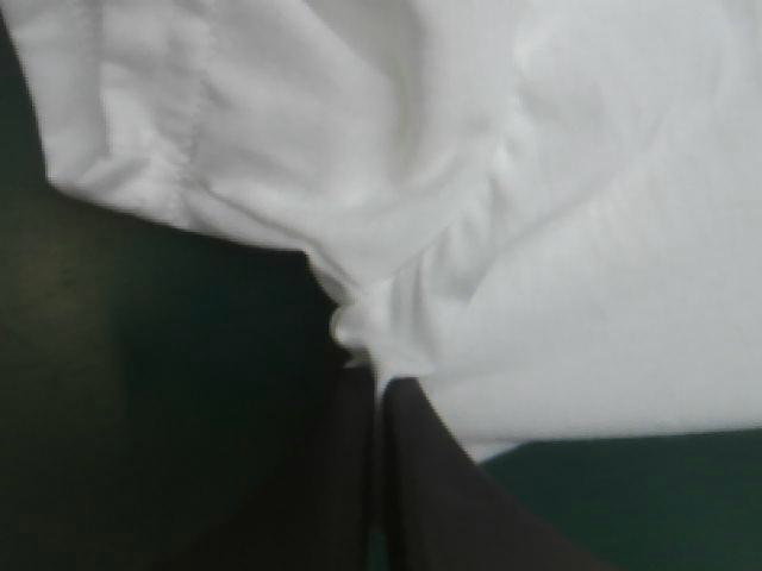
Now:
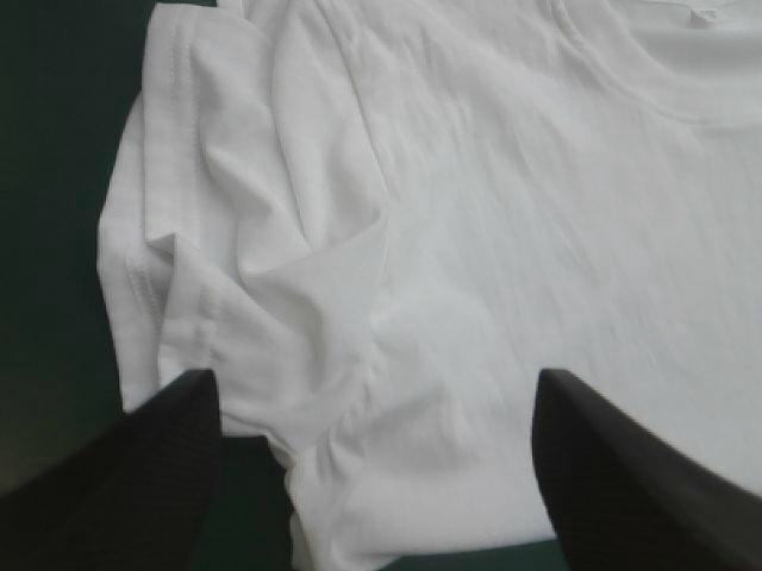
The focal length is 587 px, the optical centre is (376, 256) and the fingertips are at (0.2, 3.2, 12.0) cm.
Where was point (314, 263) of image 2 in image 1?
out of view
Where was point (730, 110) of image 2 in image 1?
out of view
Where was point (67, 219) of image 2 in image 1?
out of view
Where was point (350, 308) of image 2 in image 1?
[476, 21]
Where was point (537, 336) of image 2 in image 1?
out of view
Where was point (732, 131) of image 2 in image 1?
out of view
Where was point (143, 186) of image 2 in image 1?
out of view
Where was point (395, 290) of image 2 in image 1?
out of view
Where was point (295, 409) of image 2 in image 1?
[362, 213]
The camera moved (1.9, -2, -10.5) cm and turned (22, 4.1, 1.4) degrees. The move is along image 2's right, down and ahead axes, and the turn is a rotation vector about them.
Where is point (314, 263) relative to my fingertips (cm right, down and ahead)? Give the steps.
In image 1: out of view, so can't triangulate
Estimated depth ≈ 21.5 cm
Right of the camera = (x - centre x) * depth / focal length = (314 - 376) * 21.5 / 587 = -2.3 cm
Down from the camera = (y - centre y) * depth / focal length = (263 - 256) * 21.5 / 587 = 0.3 cm
From the fingertips = (right, down, depth) - fingertips = (-2.3, 0.3, 21.5) - (0.2, 3.2, 12.0) = (-2.5, -2.9, 9.5) cm
Would the fingertips close on that exact spot? no
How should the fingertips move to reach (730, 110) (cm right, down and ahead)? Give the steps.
In image 1: out of view, so can't triangulate
Estimated depth ≈ 28.2 cm
Right of the camera ≈ 16.8 cm
Down from the camera ≈ -6.9 cm
From the fingertips = (right, down, depth) - fingertips = (16.8, -6.9, 28.2) - (0.2, 3.2, 12.0) = (16.6, -10.1, 16.2) cm
Would the fingertips close on that exact spot? no
